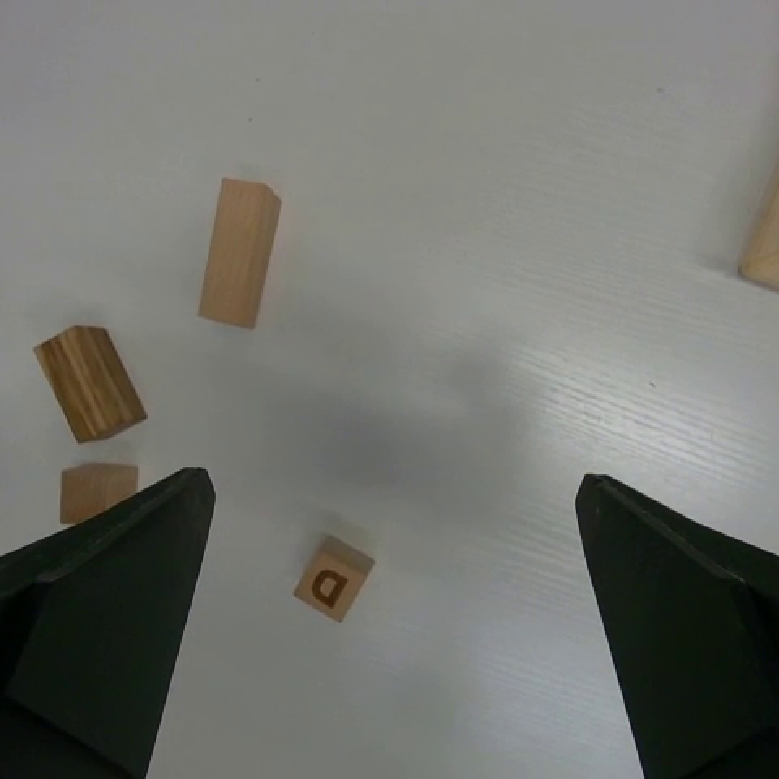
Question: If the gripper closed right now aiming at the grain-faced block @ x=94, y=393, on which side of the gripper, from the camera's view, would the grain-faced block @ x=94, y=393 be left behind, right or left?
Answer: left

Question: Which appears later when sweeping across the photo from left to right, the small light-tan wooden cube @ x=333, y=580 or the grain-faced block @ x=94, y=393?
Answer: the small light-tan wooden cube

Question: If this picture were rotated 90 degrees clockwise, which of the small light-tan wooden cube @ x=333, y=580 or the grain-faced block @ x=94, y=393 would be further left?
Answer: the small light-tan wooden cube

